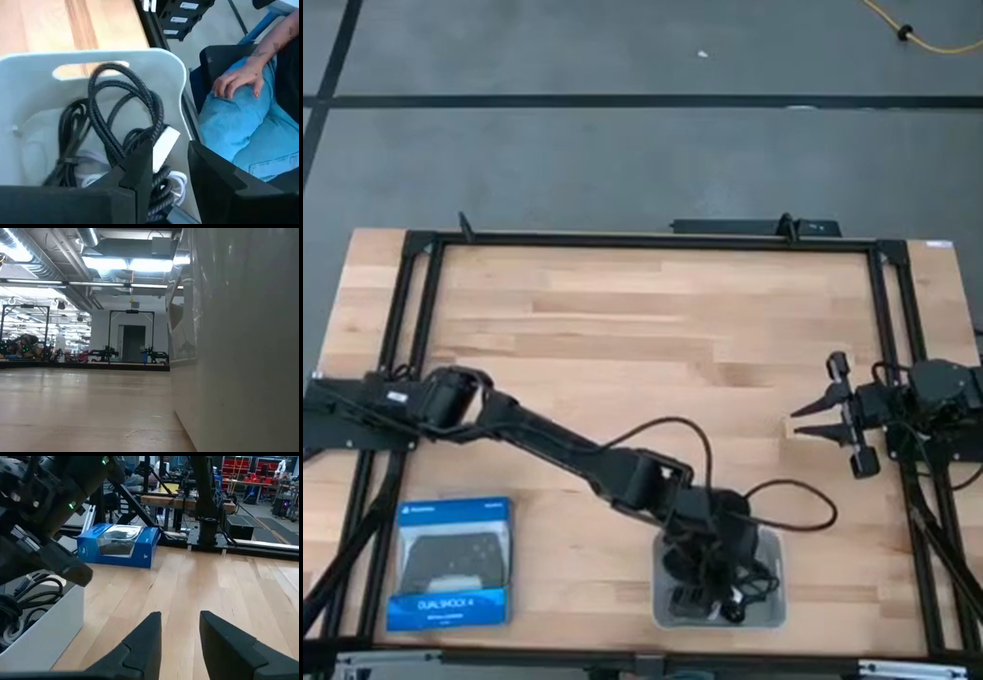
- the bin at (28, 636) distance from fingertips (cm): 17.9
